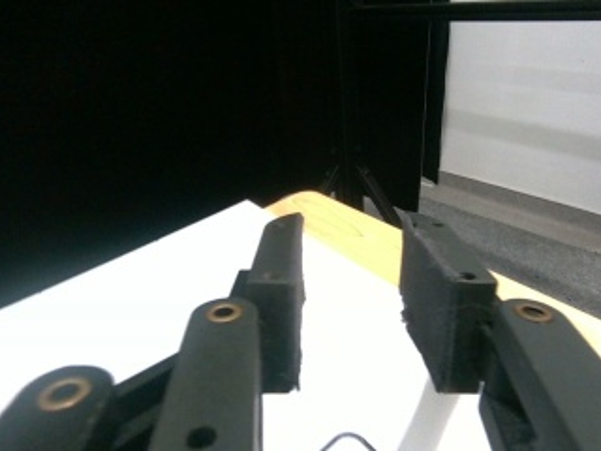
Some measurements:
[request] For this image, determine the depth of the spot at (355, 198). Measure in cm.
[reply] That's 147.9 cm.
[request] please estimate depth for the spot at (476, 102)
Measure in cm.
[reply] Close to 157.0 cm.
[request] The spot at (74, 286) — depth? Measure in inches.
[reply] The camera is 16.4 in from the spot at (74, 286).
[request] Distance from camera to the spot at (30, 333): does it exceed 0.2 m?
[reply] Yes.
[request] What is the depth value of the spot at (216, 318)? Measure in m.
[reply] The spot at (216, 318) sits about 0.067 m away.
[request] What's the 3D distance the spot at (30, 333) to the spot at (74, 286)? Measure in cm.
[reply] My estimate is 6.2 cm.
